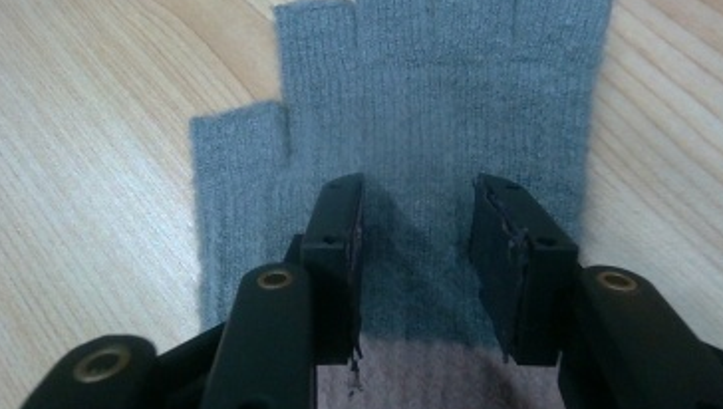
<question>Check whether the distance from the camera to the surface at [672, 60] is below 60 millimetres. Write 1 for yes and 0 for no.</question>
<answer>0</answer>
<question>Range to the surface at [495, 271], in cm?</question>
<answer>8.0 centimetres</answer>
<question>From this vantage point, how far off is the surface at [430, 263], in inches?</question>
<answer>3.8 inches</answer>
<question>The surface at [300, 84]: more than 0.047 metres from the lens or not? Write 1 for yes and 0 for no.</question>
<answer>1</answer>
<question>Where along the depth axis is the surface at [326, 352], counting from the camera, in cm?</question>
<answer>7.1 centimetres</answer>
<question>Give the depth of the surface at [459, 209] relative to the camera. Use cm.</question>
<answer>9.7 centimetres</answer>
